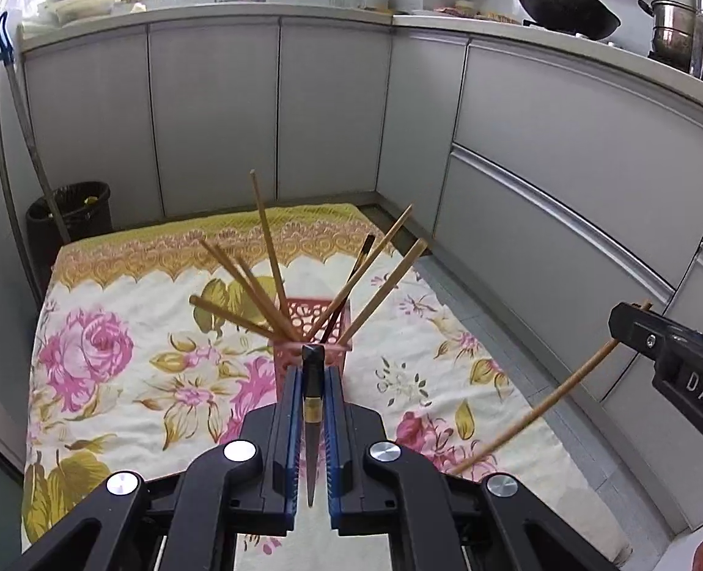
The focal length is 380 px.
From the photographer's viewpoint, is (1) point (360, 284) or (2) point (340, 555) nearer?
(2) point (340, 555)

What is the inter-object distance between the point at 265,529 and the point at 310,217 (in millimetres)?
688

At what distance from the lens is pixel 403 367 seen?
455 millimetres

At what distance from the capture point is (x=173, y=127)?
0.98m

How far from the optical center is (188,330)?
1.502 feet

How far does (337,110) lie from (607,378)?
1.13 m

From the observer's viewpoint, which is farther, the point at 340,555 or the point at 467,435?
the point at 467,435

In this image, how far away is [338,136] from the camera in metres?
1.26

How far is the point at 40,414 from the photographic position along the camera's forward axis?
0.31 m

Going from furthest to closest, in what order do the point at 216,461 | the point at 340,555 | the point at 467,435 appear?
the point at 467,435
the point at 340,555
the point at 216,461

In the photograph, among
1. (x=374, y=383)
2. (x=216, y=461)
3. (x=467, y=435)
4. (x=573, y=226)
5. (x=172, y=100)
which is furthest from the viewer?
(x=172, y=100)

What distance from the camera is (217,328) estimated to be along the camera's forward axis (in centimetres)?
47.0

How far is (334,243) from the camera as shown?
0.66 metres

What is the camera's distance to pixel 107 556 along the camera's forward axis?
37 millimetres

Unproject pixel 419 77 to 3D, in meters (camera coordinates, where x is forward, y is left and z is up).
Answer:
(1.050, -0.226, 0.652)

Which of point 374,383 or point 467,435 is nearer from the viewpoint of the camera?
point 467,435

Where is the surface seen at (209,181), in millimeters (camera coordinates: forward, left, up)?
(1144, 459, 344)

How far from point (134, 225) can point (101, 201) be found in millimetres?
318

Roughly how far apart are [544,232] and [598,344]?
0.928 ft

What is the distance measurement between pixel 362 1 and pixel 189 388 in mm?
1732

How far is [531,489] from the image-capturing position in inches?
12.68

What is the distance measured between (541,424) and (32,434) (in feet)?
1.95

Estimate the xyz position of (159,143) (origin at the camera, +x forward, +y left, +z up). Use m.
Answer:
(0.988, 0.577, 0.438)
